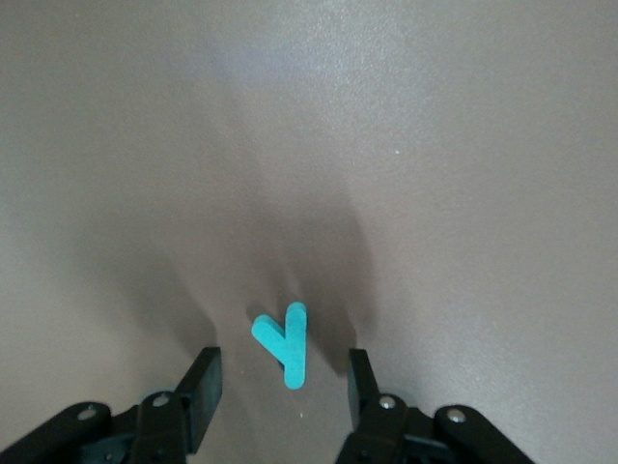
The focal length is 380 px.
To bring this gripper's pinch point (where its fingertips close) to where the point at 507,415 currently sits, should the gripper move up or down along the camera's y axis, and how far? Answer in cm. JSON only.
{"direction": "down", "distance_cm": 2.1}

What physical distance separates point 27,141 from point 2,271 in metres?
0.057

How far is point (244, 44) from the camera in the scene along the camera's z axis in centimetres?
14.6

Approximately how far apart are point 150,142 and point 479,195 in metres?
0.136

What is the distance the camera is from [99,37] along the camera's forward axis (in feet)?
0.481

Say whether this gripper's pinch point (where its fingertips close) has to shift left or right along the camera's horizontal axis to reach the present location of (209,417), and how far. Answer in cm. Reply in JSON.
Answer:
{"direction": "left", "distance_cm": 2.8}

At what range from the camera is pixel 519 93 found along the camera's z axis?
0.146 m

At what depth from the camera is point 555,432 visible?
0.164 metres

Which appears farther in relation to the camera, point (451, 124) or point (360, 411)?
point (451, 124)

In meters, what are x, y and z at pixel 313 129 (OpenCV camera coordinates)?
(0.001, -0.042, 0.150)

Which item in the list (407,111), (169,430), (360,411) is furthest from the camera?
(407,111)

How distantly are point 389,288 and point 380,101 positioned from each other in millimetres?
77

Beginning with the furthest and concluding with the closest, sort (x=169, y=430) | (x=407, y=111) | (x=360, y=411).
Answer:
(x=407, y=111)
(x=360, y=411)
(x=169, y=430)

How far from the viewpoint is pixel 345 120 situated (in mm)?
149

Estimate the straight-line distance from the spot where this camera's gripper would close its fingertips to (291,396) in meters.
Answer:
0.013

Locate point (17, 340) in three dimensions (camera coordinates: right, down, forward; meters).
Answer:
(-0.130, 0.048, 0.165)

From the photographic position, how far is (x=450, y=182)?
0.151 m

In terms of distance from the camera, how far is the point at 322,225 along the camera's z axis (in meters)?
0.155

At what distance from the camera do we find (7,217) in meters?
0.157

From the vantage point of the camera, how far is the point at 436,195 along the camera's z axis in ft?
0.499

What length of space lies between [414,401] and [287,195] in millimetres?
106

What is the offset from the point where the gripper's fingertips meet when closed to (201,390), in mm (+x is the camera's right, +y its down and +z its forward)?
(-28, -4, -32)

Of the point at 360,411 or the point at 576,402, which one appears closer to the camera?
the point at 360,411

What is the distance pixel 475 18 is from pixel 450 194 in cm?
6.8

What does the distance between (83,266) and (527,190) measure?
0.189 meters

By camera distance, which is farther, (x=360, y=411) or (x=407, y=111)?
(x=407, y=111)

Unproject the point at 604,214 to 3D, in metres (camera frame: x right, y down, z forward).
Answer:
(0.120, -0.008, 0.152)
